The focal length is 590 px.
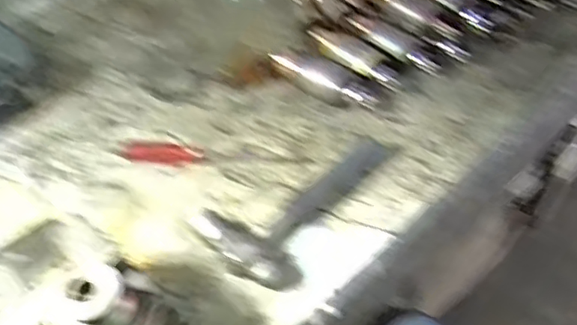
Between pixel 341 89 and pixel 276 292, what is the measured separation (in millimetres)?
309

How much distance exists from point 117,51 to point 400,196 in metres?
0.463

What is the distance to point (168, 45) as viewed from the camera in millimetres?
887

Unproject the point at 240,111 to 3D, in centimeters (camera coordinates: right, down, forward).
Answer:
(-6.3, -6.7, 78.3)

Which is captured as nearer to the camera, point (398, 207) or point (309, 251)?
point (309, 251)

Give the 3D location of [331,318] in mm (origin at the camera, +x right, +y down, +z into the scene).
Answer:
(43, 156, 591)

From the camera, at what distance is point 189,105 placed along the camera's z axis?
2.568 feet

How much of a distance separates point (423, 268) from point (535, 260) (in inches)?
30.92

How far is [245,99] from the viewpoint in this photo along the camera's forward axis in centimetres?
79.4

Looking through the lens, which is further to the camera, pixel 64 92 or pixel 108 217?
pixel 64 92

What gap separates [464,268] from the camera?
1067 millimetres

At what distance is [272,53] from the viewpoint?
0.824 m

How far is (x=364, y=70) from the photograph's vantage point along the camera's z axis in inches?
31.77

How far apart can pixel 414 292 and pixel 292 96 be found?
303 mm

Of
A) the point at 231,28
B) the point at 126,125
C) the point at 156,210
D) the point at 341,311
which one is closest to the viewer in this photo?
the point at 341,311

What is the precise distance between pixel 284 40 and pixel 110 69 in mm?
254

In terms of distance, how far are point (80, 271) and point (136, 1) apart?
61.2 cm

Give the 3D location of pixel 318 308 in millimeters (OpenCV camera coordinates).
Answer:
(29, 145, 586)

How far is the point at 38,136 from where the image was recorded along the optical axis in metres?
0.718

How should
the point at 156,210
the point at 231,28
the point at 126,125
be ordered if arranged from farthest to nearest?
the point at 231,28 → the point at 126,125 → the point at 156,210

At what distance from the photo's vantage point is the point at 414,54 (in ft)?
2.773

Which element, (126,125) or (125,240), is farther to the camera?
(126,125)

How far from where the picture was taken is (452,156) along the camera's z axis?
753mm
